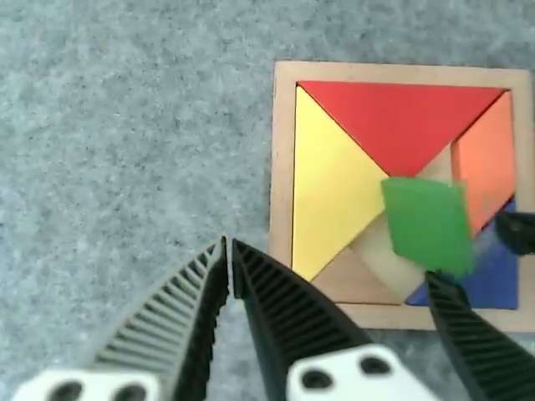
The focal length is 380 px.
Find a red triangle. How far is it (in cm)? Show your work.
Location: (400, 117)
Endpoints: (397, 175), (400, 84)
Span in the image = √((400 - 397)² + (175 - 84)²) = 91 px
Physical span ≈ 4.3 cm
Distance = focal length · physical span / span in the image = 380 · 4.3 / 91 = 18.0 cm
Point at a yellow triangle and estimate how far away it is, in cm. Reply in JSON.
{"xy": [330, 188], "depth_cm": 17.0}
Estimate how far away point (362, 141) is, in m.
0.17
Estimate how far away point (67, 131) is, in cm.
18.1
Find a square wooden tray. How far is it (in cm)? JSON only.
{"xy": [283, 150], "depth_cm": 17.3}
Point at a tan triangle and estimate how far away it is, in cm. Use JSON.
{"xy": [350, 285], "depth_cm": 16.8}
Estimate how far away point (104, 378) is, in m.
0.07
